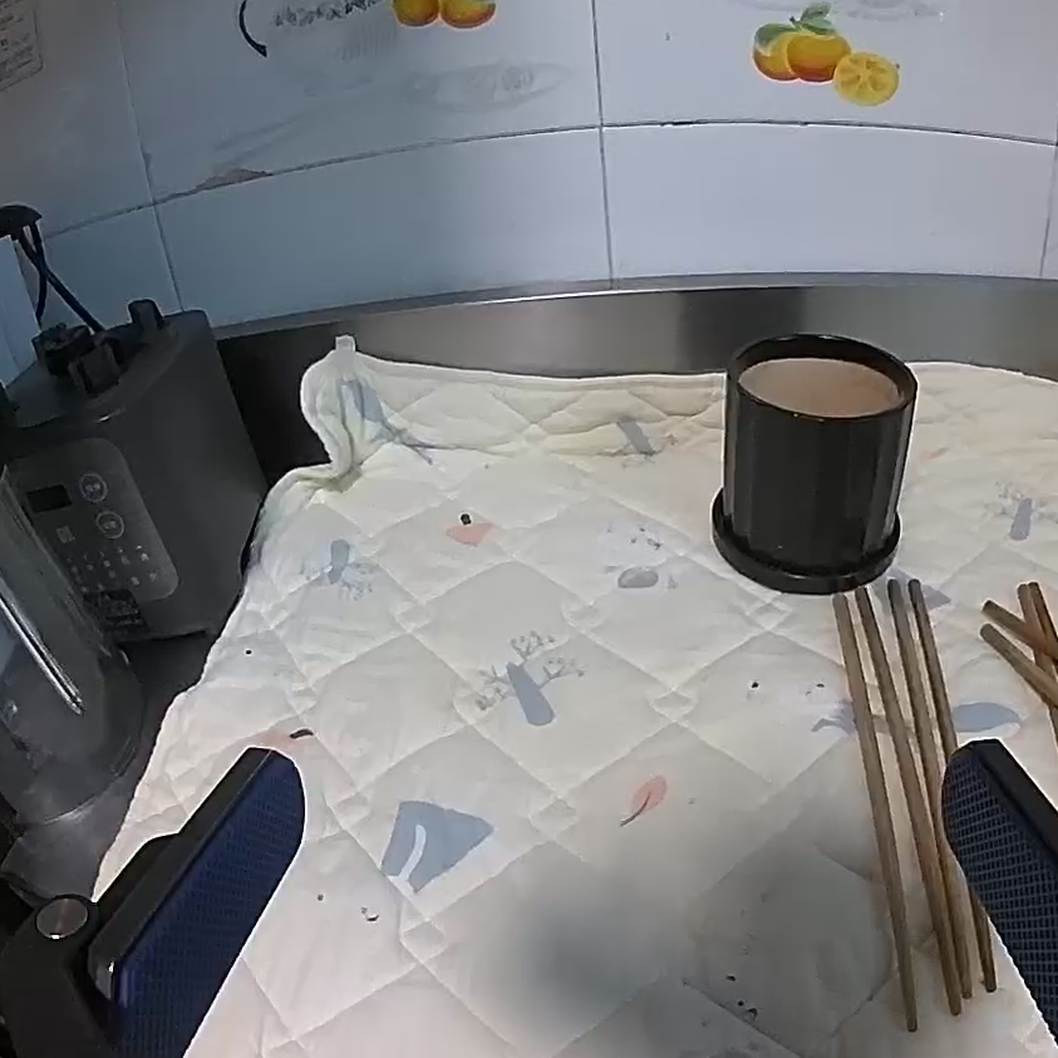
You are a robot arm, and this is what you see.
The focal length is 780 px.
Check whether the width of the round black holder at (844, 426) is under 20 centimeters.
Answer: Yes
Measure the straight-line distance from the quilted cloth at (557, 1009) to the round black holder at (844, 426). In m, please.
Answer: 0.287 meters
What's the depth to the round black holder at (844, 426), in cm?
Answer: 36.2 centimeters
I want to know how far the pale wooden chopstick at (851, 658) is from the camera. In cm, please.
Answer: 38.0 centimeters
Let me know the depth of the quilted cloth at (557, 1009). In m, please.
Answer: 0.249 meters
